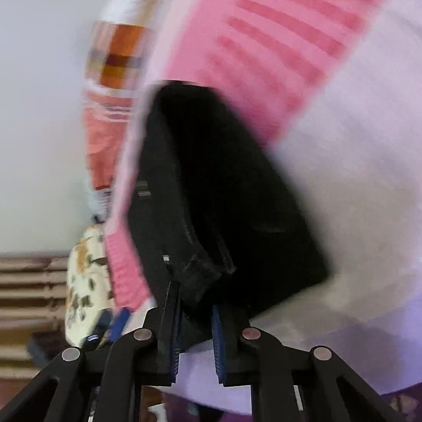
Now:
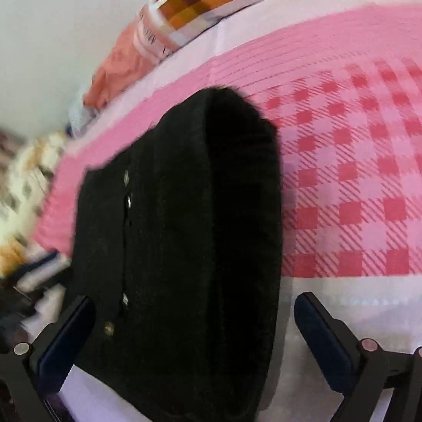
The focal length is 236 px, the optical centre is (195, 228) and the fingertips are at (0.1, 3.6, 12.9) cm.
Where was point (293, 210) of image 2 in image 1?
[253, 116]
